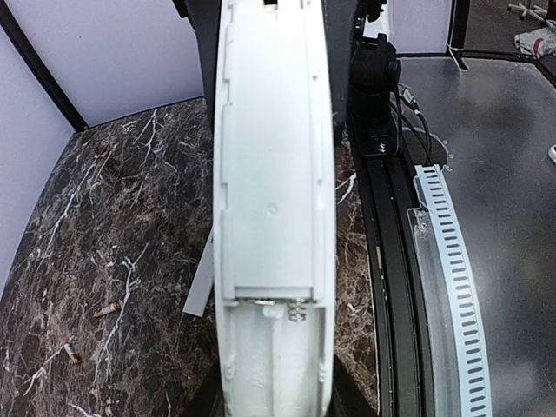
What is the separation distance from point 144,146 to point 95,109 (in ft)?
1.148

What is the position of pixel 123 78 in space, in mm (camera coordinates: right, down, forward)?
(-378, -337, 653)

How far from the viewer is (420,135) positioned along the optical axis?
1.396ft

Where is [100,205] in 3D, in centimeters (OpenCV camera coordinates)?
(-31.9, -0.8, 49.7)

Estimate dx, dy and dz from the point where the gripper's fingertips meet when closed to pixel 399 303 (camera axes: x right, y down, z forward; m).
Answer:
(0.141, 0.051, 0.209)

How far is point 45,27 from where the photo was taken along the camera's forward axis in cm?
49.7

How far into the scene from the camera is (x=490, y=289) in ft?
0.906

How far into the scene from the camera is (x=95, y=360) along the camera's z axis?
332 millimetres

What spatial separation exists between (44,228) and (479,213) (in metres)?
0.779

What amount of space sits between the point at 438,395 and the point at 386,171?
0.993 feet

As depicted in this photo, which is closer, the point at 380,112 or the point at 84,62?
the point at 380,112

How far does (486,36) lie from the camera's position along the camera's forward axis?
0.520m

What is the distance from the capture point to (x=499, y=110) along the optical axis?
1.372ft

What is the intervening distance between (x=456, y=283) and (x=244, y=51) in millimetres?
340

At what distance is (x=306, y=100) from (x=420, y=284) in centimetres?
31.1

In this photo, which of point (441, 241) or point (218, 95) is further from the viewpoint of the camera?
point (441, 241)

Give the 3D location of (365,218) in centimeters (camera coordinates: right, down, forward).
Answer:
(12.2, 1.1, 37.1)

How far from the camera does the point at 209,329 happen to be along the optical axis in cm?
33.3

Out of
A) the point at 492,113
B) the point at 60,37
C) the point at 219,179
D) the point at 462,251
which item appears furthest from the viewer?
the point at 60,37

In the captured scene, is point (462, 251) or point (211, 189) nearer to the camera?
point (462, 251)

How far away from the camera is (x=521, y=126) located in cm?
38.9

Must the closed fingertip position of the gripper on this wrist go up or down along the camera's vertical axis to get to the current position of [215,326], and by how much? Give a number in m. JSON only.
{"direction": "down", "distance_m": 0.085}

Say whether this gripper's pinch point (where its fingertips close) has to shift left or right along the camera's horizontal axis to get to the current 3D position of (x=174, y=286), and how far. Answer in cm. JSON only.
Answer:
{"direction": "left", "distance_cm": 13.1}

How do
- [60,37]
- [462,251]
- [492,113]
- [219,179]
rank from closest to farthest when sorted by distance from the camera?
1. [219,179]
2. [462,251]
3. [492,113]
4. [60,37]

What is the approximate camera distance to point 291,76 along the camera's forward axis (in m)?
0.069

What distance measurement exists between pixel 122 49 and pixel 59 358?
0.659 metres

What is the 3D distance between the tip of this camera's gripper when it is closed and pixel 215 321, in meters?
0.267
